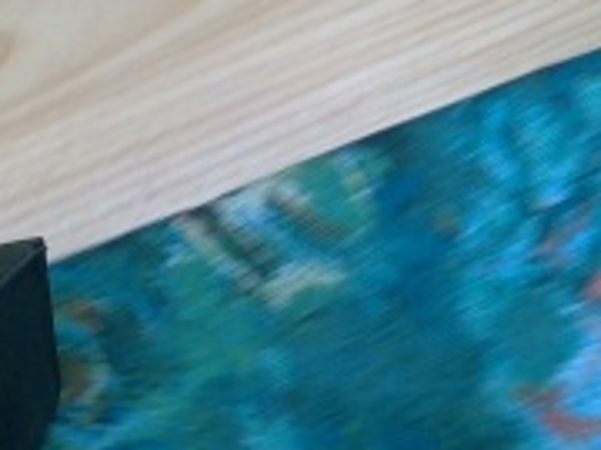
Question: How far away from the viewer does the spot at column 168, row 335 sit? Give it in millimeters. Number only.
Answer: 117

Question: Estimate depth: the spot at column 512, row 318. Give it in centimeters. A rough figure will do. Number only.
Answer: 13

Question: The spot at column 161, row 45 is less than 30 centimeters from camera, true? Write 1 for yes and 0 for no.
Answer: 1

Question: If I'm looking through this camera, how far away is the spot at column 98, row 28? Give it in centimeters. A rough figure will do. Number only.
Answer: 15

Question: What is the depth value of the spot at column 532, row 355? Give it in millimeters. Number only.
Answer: 124

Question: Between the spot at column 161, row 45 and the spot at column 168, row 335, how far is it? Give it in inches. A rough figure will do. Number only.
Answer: 3

